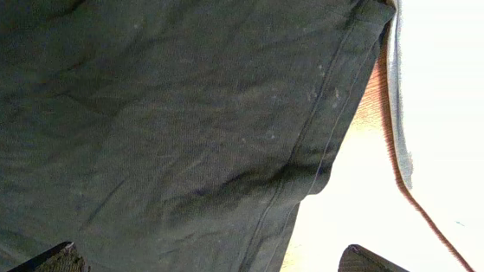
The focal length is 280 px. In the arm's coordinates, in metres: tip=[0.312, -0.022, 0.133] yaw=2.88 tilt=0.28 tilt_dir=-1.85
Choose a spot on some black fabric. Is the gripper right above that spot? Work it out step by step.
Black fabric: pixel (144, 117)
Spot straight below the gripper: (209, 171)
Error right in the image ≈ -0.053 m
Error up in the image ≈ 0.045 m
Image right, in the arm's axes = (cos(yaw), sin(yaw)) = (cos(2.88), sin(2.88)) = (-0.966, 0.259)
Image up, in the arm's axes = (-sin(yaw), cos(yaw)) = (-0.259, -0.966)
Move = error right × image right + error up × image up = -0.053 × (-0.966, 0.259) + 0.045 × (-0.259, -0.966) = (0.040, -0.057) m
Goal = tip + move = (0.312, -0.022) + (0.040, -0.057) = (0.352, -0.079) m
Distance to move = √(0.040² + (-0.057)²) = 0.070 m
Lined up (within 0.02 m)? 0.070 ≥ 0.02, so no
